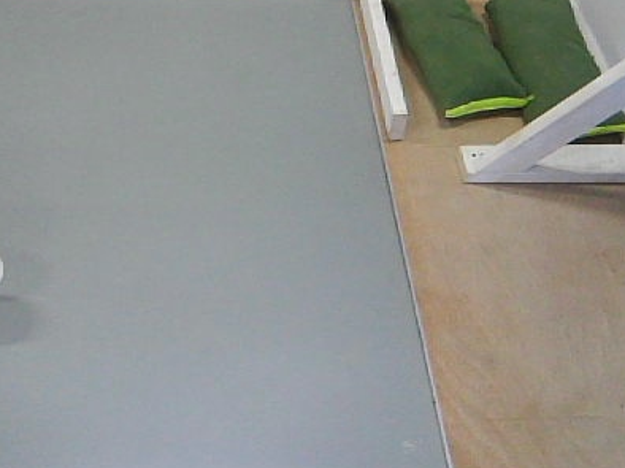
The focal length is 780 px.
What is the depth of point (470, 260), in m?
1.521
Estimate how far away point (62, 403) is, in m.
1.358
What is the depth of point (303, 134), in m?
1.756
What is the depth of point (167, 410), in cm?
134.2
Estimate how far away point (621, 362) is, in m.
1.376
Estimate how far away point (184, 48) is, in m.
1.961
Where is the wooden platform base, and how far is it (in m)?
(548, 300), 1.468 m
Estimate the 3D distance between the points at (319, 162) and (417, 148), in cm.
21.7
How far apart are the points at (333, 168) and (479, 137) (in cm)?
33.7
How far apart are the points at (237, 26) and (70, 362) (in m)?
1.017
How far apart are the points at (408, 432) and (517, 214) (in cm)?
53.9
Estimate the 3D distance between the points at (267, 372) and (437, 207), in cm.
50.8
